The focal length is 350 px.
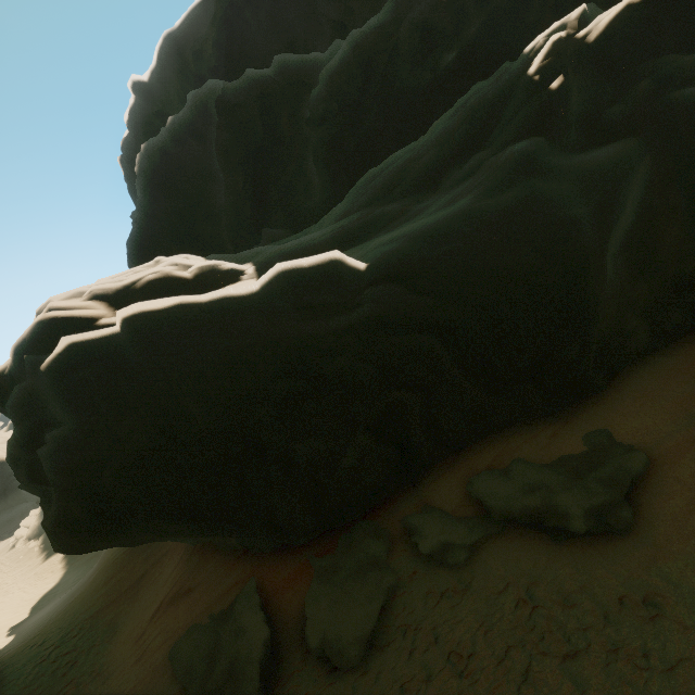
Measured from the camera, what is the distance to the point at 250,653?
7.79 meters

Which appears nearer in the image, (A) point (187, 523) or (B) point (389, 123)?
(A) point (187, 523)

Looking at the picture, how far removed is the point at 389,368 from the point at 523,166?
585 cm

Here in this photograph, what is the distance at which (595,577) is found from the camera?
6.45m

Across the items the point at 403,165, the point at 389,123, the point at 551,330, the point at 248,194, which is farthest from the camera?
the point at 248,194

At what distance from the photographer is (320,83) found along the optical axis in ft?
70.1

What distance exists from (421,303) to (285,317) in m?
3.17

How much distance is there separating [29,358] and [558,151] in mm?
14726

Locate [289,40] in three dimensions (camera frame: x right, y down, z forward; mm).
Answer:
(-6264, -33078, 37469)

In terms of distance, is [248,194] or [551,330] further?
[248,194]

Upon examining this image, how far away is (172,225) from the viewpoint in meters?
25.2

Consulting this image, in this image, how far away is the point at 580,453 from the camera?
815 cm

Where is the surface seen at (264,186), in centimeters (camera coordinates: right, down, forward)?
(-552, -1072, 2311)

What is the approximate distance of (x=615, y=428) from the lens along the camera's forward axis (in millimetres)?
8094

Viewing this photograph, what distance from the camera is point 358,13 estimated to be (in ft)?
135

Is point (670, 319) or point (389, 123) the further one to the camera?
point (389, 123)

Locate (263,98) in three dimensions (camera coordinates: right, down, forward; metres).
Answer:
(-5.48, -16.24, 22.64)

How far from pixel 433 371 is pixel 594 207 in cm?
510

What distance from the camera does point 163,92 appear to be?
42.5 metres

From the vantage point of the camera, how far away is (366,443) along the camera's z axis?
949cm

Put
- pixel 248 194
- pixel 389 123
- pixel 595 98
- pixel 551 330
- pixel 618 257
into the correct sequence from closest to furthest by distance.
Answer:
pixel 551 330, pixel 618 257, pixel 595 98, pixel 389 123, pixel 248 194

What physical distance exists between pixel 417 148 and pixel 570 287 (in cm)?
897

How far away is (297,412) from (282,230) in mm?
16383
